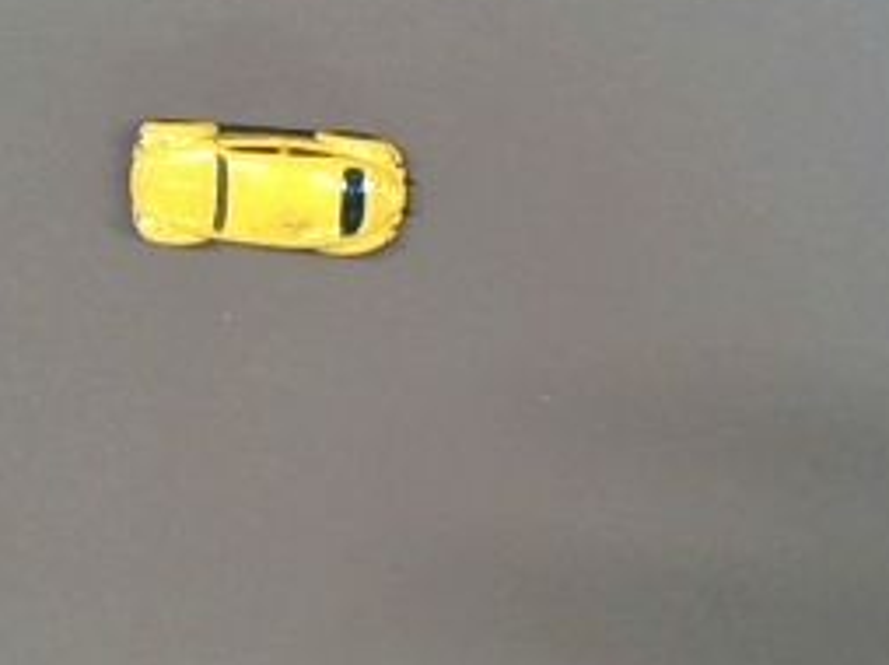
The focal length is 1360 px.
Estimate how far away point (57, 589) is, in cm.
57.9
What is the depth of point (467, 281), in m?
0.543
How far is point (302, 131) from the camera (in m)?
0.531
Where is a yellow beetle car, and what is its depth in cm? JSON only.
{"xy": [330, 194], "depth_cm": 50.5}
